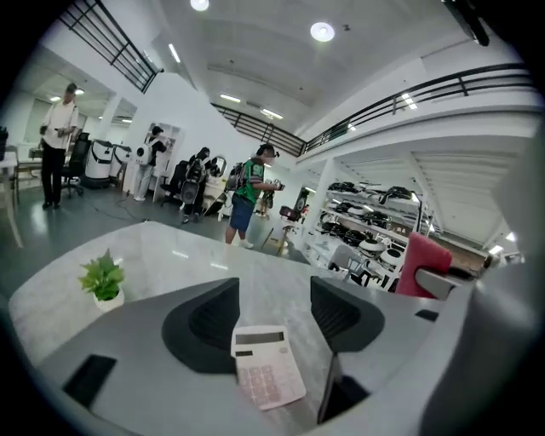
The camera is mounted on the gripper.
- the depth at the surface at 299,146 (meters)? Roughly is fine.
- Roughly 4.83 m
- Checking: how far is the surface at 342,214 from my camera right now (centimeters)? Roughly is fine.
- Roughly 214 cm
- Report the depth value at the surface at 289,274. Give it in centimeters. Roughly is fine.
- Roughly 54 cm
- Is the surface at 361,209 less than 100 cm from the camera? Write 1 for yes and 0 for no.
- 0
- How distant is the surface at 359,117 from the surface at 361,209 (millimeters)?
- Roughly 2202 mm
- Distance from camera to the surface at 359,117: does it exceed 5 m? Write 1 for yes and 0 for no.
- 0
